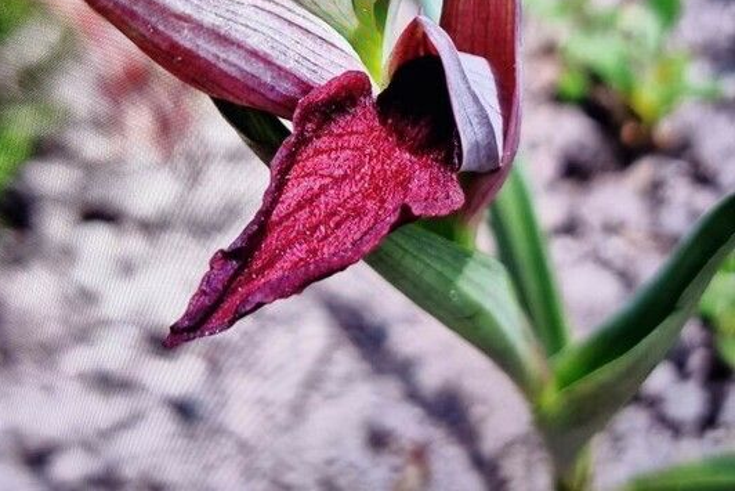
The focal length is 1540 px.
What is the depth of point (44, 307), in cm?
22.7
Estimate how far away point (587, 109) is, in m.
0.233
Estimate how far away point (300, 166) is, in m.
0.118
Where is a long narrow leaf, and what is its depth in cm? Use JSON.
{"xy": [632, 339], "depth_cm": 14.6}
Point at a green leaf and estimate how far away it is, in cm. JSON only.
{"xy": [528, 260], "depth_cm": 16.6}
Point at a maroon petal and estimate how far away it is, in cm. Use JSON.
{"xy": [488, 0], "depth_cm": 13.1}
